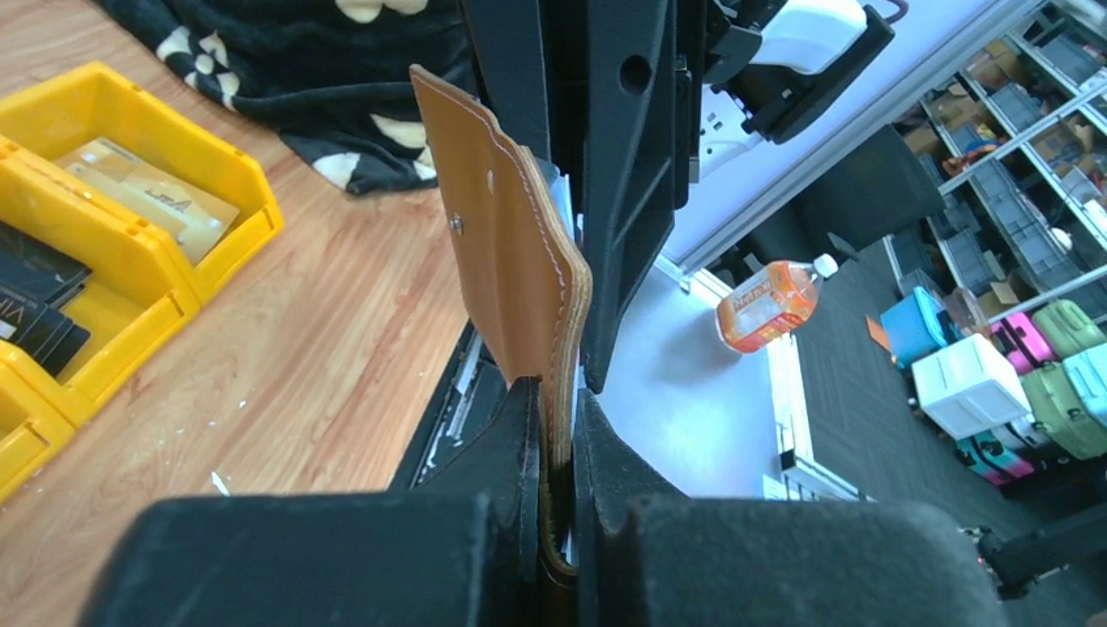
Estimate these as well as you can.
Question: How broad is the orange bottle (millimeters)?
Answer: 100 mm

Question: what depth is the brown leather @ x=520, y=261 at
Answer in millimeters.
Answer: 133 mm

